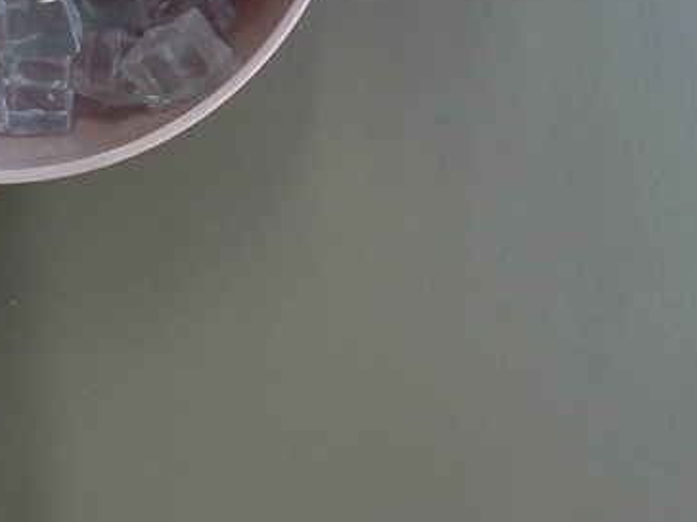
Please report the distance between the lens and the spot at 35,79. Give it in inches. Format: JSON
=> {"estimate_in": 10.7}
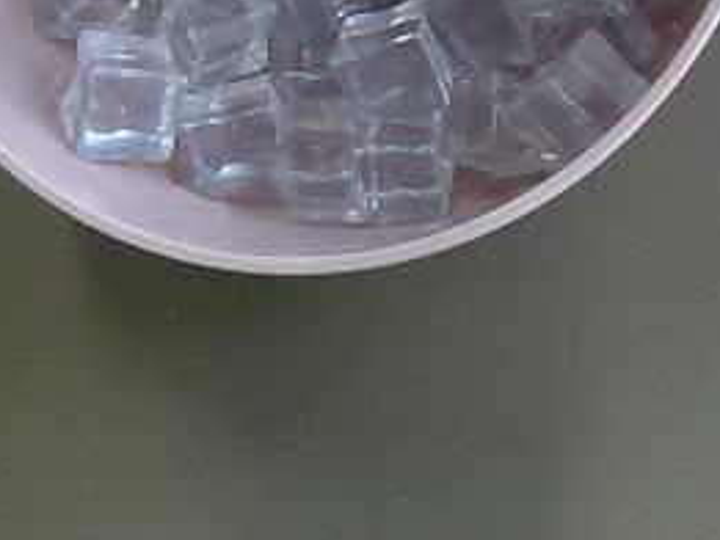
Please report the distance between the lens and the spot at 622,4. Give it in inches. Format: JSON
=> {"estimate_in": 11.5}
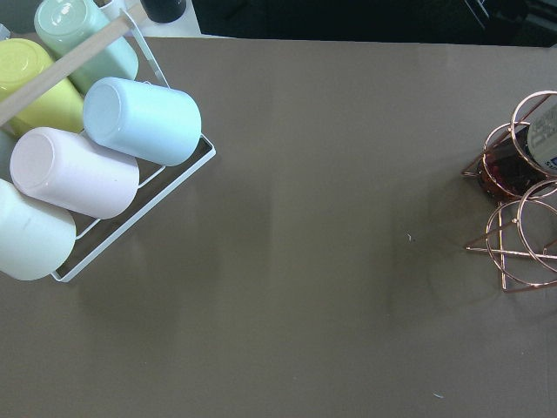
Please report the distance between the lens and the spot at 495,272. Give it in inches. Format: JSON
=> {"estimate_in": 17.4}
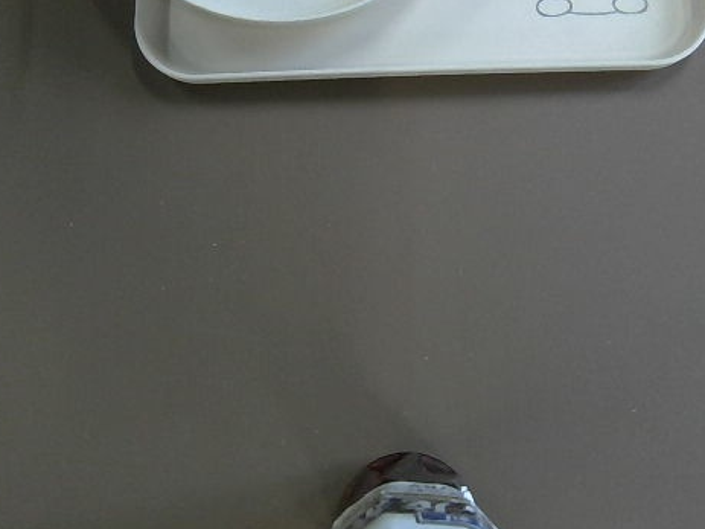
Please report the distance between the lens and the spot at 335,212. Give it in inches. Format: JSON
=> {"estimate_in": 14.5}
